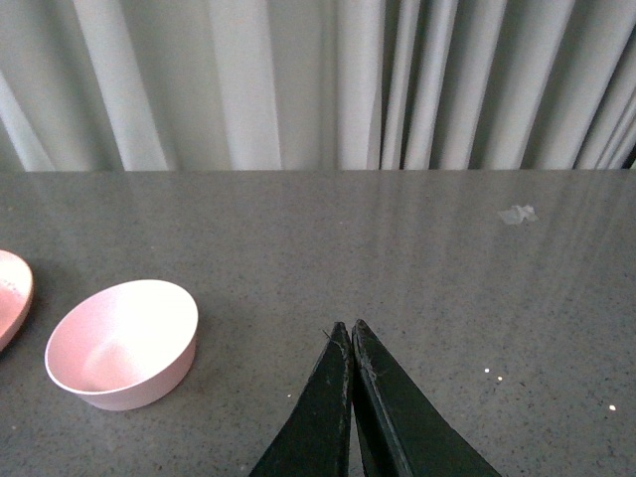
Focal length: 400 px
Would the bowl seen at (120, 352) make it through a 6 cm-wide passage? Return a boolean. False
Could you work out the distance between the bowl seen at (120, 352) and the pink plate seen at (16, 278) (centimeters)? Just about 16.8 cm.
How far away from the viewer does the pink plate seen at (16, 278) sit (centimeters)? 41.8 cm from the camera.
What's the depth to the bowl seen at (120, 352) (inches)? 14.0 in or so.
